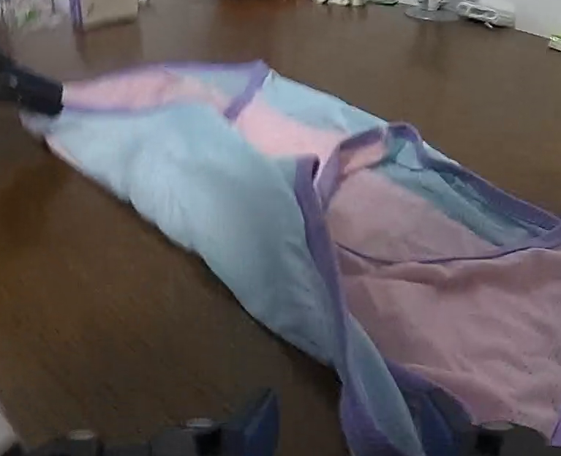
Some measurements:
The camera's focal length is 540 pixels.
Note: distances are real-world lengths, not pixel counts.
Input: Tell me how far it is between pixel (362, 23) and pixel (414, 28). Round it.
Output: roughly 7 cm
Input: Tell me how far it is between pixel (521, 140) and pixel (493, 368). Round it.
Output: roughly 25 cm
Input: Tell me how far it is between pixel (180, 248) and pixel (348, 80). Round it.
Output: roughly 30 cm
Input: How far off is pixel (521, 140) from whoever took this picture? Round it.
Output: roughly 40 cm
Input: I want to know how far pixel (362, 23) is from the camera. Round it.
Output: roughly 73 cm
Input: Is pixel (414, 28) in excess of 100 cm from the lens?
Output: no
